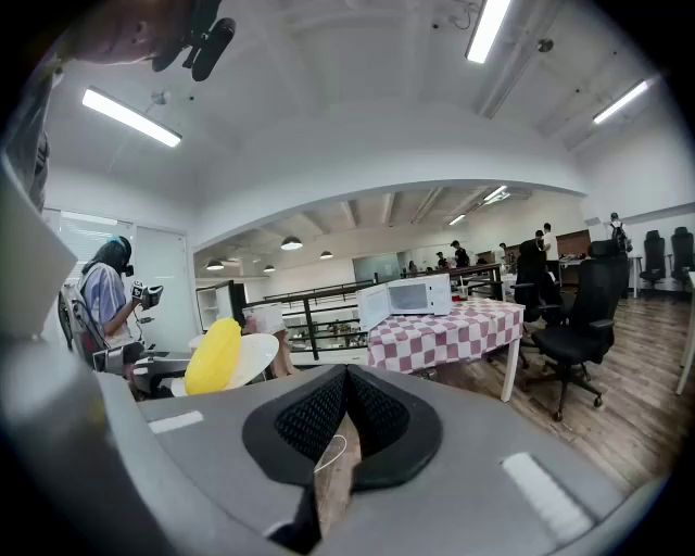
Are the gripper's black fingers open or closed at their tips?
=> Closed at the tips
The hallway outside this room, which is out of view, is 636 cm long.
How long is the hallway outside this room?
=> The hallway is 636 cm long.
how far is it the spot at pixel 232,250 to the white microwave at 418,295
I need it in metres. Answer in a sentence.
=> The spot at pixel 232,250 and the white microwave at 418,295 sit about 6.29m from each other.
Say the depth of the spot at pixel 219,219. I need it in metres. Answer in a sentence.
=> The distance between the camera and the spot at pixel 219,219 comes out to 2.15m.
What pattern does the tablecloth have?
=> The tablecloth has a checkered pattern.
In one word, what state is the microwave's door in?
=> Open
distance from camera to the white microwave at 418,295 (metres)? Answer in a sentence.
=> The camera is separated from the white microwave at 418,295 by 1.08m.
